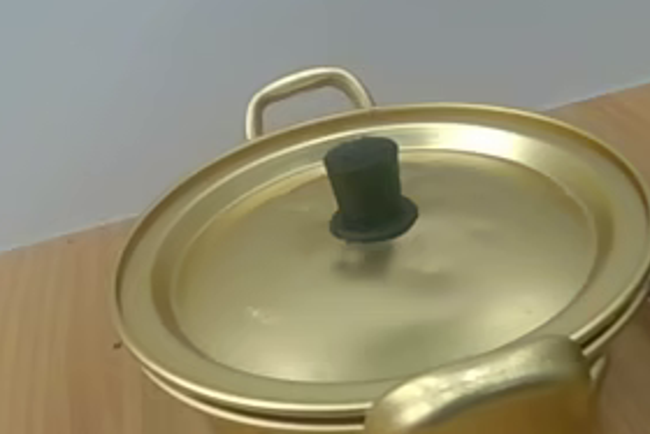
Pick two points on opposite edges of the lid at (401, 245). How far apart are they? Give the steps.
Physical span ≈ 16.7 cm
Edges: (124, 336), (634, 170)
Span in the image = √((634 - 124)² + (336 - 170)²) = 536 px
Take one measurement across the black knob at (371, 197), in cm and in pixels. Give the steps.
Physical span ≈ 3.2 cm
Edges: (365, 137), (376, 241)
Span in the image = √((376 - 365)² + (241 - 137)²) = 105 px
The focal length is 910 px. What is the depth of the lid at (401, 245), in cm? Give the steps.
Distance = focal length × physical span / span in the image = 910 × 16.7 / 536 = 28.4 cm
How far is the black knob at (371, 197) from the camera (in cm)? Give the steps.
Distance = focal length × physical span / span in the image = 910 × 3.2 / 105 = 27.7 cm
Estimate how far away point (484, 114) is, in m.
0.335
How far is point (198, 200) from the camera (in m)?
0.325
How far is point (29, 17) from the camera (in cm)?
42.8
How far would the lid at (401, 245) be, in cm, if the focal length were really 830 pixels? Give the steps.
Distance = focal length × physical span / span in the image = 830 × 16.7 / 536 = 25.9 cm
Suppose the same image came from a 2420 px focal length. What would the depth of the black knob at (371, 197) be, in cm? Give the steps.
Distance = focal length × physical span / span in the image = 2420 × 3.2 / 105 = 73.8 cm
